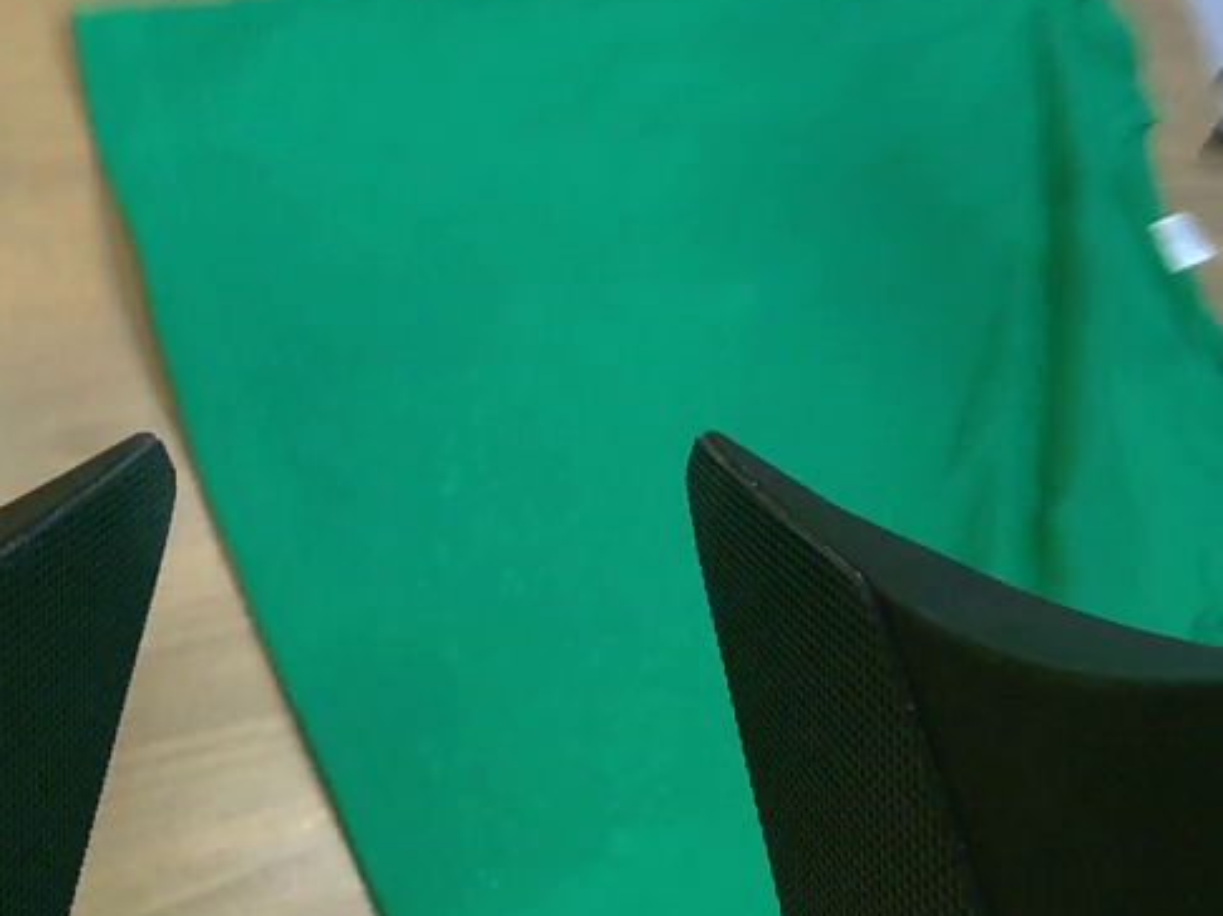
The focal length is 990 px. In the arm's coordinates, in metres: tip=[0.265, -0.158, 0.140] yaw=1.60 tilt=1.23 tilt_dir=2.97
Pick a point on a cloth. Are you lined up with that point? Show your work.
Cloth: at (791, 184)
Where the gripper would land if it went straight down: (191, 528)
Error right in the picture ≈ 0.244 m
Error up in the picture ≈ 0.155 m
Picture right, in the arm's axes = (cos(yaw), sin(yaw)) = (cos(1.60), sin(1.60)) = (-0.029, 1.000)
Picture up, in the arm's axes = (-sin(yaw), cos(yaw)) = (-1.000, -0.029)
Move = error right × picture right + error up × picture up = 0.244 × (-0.029, 1.000) + 0.155 × (-1.000, -0.029) = (-0.162, 0.240) m
Target = tip + move = (0.265, -0.158) + (-0.162, 0.240) = (0.103, 0.082) m
Distance to move = √((-0.162)² + 0.240²) = 0.290 m
Lined up (within 0.02 m)? 0.290 ≥ 0.02, so no
